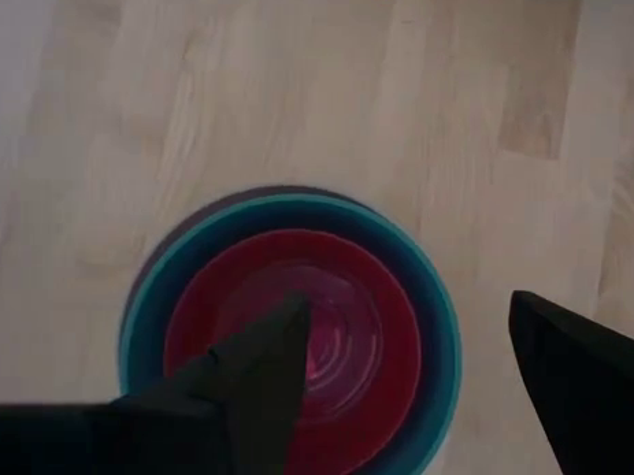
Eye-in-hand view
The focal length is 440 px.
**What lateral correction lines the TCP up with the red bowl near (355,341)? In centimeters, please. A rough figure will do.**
left: 2

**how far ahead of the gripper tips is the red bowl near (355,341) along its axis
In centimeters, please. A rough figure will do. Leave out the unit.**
12

